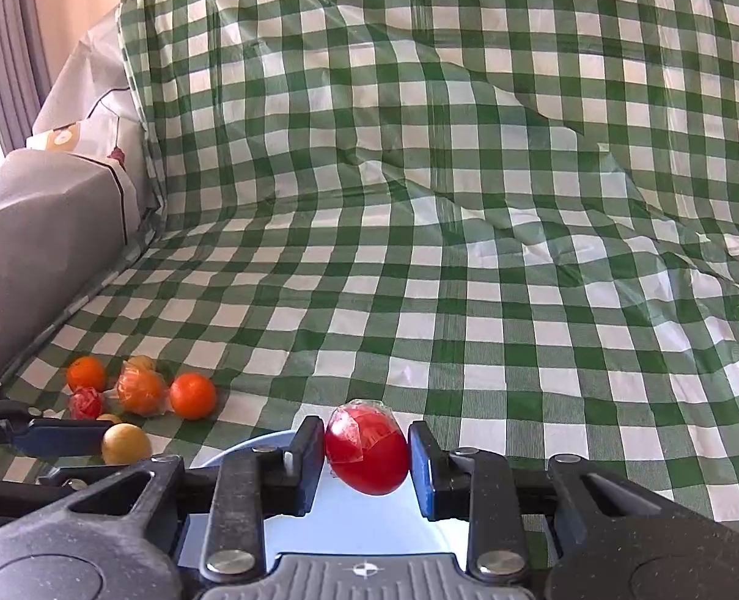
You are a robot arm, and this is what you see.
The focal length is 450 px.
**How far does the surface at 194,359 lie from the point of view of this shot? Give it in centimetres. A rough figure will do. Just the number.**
39

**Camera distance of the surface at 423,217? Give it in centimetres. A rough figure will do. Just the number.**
51

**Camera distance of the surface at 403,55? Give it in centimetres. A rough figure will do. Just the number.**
51

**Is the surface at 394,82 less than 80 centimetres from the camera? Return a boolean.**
True

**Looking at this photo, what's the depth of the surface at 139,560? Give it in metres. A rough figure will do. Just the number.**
0.05

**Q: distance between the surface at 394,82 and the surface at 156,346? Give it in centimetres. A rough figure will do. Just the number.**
41

